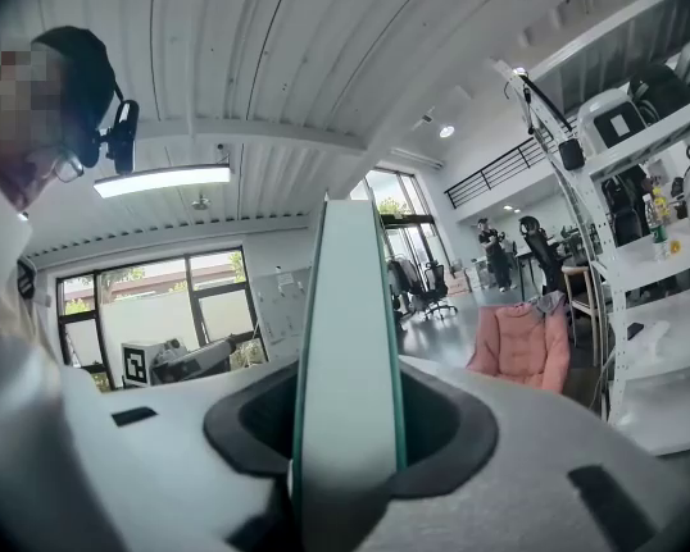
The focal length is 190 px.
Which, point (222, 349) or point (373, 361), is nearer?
point (373, 361)

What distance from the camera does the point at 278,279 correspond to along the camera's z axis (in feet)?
8.079

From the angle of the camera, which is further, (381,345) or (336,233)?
(336,233)

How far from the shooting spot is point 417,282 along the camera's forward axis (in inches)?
129.77

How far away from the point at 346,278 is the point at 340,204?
53 mm

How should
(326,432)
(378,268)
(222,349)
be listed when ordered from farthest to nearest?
(222,349)
(378,268)
(326,432)

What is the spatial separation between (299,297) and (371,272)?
2471 mm

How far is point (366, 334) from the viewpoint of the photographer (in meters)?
0.079

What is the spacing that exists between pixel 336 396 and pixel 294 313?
246.7cm

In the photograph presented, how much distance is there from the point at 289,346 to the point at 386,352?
8.105ft

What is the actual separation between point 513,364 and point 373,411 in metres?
1.316

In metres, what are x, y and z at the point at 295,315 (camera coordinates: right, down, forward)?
(-0.626, 0.508, 2.405)

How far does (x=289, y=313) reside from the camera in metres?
2.393

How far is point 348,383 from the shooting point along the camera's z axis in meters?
0.069

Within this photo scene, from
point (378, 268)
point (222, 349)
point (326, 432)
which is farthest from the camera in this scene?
point (222, 349)

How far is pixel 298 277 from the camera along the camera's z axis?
8.319ft

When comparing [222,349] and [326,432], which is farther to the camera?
[222,349]

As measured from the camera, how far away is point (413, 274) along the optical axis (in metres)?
3.287

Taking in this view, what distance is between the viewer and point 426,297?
332.0 centimetres

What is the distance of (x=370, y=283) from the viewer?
0.092 meters

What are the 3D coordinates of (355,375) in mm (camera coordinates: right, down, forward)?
(4, 39, 70)

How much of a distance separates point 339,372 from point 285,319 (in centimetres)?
246.2

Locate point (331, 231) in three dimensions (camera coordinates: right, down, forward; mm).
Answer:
(-8, -25, 107)
